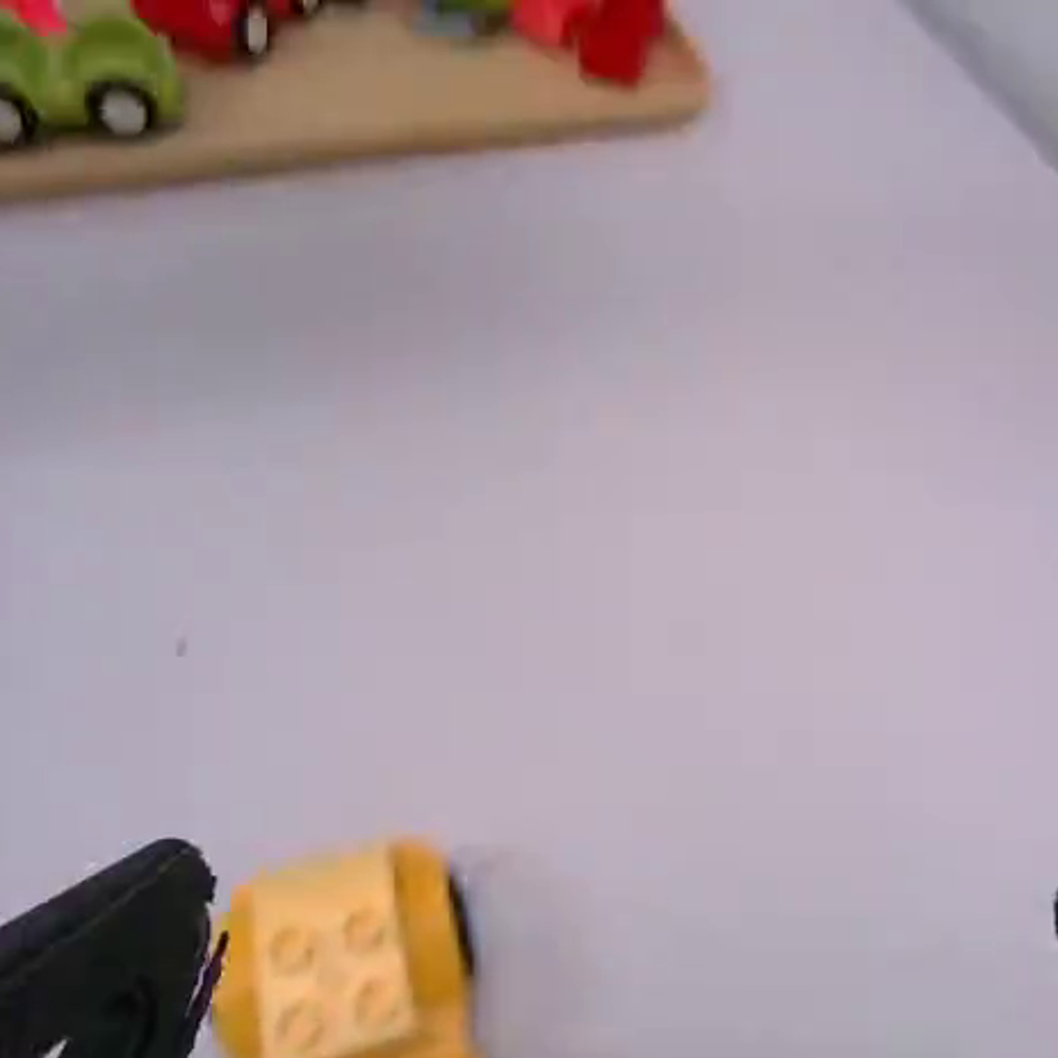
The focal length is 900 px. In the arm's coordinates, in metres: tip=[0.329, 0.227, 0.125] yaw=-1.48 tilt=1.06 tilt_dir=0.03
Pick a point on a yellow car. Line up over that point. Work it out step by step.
Yellow car: pixel (350, 956)
Going straight down, the gripper lands at: (573, 1054)
Offset right in the image: about -0.052 m
Offset up in the image: about 0.015 m
Image right, in the arm's axes = (cos(yaw), sin(yaw)) = (cos(-1.48), sin(-1.48)) = (0.091, -0.996)
Image up, in the arm's axes = (-sin(yaw), cos(yaw)) = (0.996, 0.091)
Move = offset right * image right + offset up * image up = -0.052 * (0.091, -0.996) + 0.015 * (0.996, 0.091) = (0.010, 0.053) m
Target = tip + move = (0.329, 0.227) + (0.010, 0.053) = (0.339, 0.280) m
Distance to move = sqrt(0.010^2 + 0.053^2) = 0.054 m
Lined up already (within 0.02 m)? 0.054 >= 0.02, so no
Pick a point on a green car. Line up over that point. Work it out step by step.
Green car: pixel (5, 78)
Going straight down, the gripper lands at: (573, 1054)
Offset right in the image: about -0.250 m
Offset up in the image: about 0.350 m
Image right, in the arm's axes = (cos(yaw), sin(yaw)) = (cos(-1.48), sin(-1.48)) = (0.091, -0.996)
Image up, in the arm's axes = (-sin(yaw), cos(yaw)) = (0.996, 0.091)
Move = offset right * image right + offset up * image up = -0.250 * (0.091, -0.996) + 0.350 * (0.996, 0.091) = (0.326, 0.281) m
Target = tip + move = (0.329, 0.227) + (0.326, 0.281) = (0.655, 0.508) m
Distance to move = sqrt(0.326^2 + 0.281^2) = 0.430 m
Lined up already (within 0.02 m)? 0.430 >= 0.02, so no
